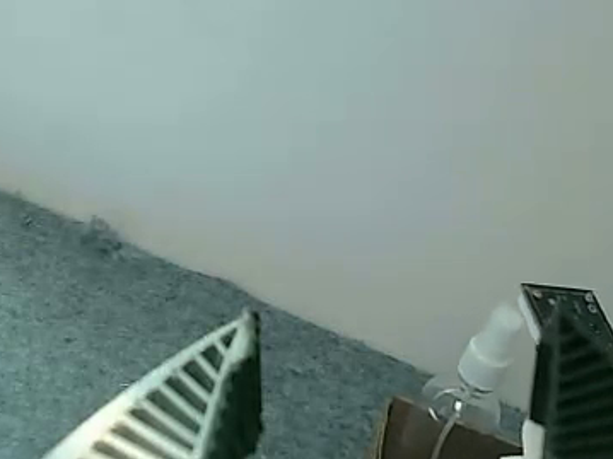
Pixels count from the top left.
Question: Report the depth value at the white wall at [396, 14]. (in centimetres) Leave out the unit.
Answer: 49.0

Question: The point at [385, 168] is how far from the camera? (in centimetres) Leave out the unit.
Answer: 53.4

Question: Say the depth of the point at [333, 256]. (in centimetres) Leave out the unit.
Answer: 56.9

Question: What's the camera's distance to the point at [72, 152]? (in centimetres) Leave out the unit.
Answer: 58.3

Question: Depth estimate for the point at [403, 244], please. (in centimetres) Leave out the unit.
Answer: 55.4

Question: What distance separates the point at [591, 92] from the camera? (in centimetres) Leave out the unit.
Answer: 48.2

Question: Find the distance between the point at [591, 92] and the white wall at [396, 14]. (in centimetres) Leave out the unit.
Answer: 13.4

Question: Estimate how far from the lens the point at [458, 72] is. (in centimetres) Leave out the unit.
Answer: 49.6

